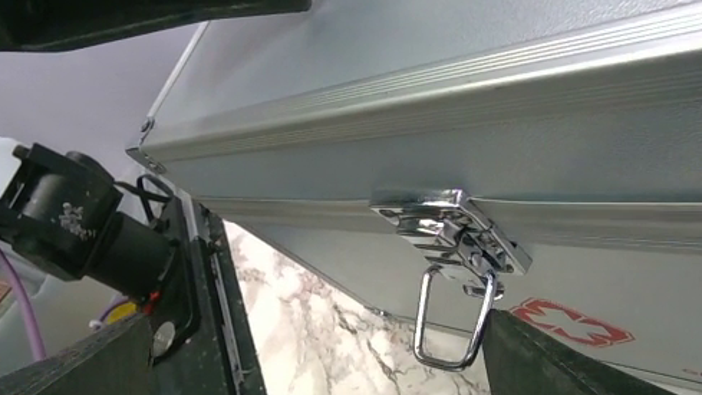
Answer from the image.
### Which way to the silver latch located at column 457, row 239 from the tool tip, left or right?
right

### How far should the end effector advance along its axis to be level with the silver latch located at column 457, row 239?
0.6 cm forward.

